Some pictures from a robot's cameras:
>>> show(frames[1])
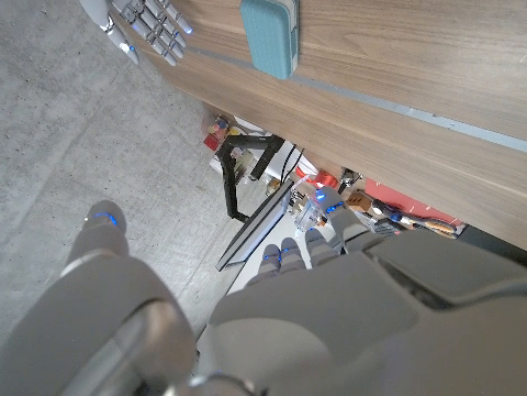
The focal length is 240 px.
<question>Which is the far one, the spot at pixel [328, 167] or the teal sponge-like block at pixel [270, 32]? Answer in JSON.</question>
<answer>{"answer": "spot at pixel [328, 167]"}</answer>
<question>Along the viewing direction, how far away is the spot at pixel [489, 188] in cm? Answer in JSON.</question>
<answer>{"answer_cm": 42.9}</answer>
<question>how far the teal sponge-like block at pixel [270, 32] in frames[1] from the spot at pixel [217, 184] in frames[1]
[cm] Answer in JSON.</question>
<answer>{"answer_cm": 126.8}</answer>
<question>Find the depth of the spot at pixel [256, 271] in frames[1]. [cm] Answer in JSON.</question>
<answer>{"answer_cm": 247.1}</answer>
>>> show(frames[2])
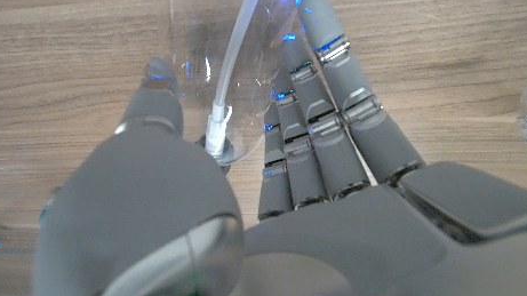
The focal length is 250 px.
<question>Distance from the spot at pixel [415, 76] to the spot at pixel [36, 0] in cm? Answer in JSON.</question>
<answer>{"answer_cm": 28.8}</answer>
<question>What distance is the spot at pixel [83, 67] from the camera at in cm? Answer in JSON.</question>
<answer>{"answer_cm": 21.3}</answer>
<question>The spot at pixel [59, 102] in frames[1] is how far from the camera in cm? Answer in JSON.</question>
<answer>{"answer_cm": 73.5}</answer>
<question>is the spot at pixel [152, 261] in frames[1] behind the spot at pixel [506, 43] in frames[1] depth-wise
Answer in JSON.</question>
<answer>{"answer": true}</answer>
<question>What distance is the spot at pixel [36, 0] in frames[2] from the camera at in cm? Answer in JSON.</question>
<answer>{"answer_cm": 18.1}</answer>
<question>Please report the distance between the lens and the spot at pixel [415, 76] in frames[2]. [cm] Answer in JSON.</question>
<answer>{"answer_cm": 19.6}</answer>
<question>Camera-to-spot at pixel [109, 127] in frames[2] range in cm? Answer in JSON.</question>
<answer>{"answer_cm": 25.5}</answer>
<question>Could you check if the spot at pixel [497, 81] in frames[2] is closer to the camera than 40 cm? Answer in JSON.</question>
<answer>{"answer": true}</answer>
